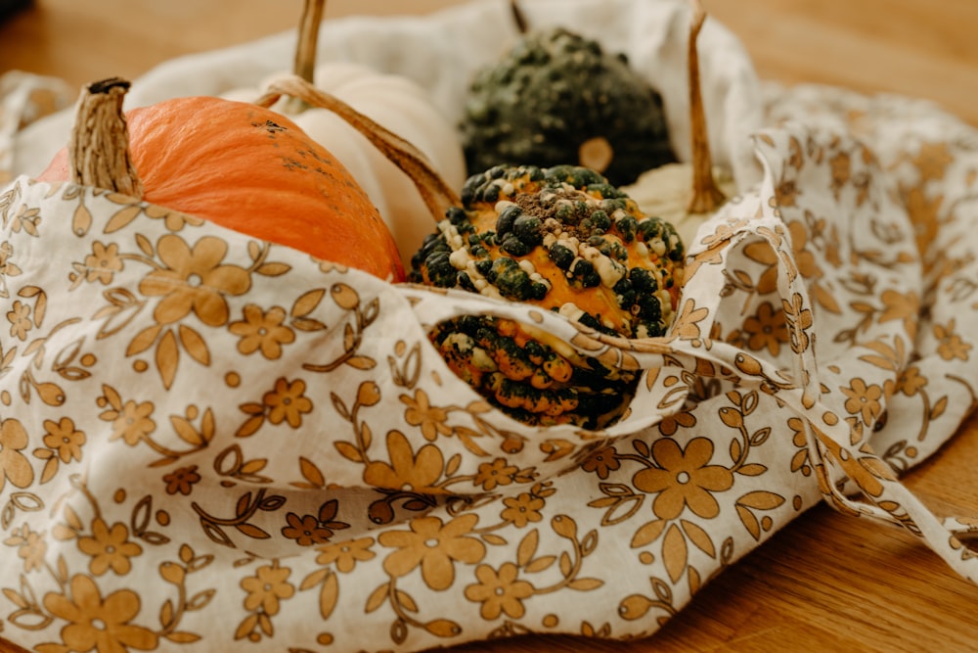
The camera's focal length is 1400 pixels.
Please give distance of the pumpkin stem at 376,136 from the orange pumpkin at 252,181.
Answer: 7.4 centimeters.
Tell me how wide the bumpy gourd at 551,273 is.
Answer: 9.3 centimeters.
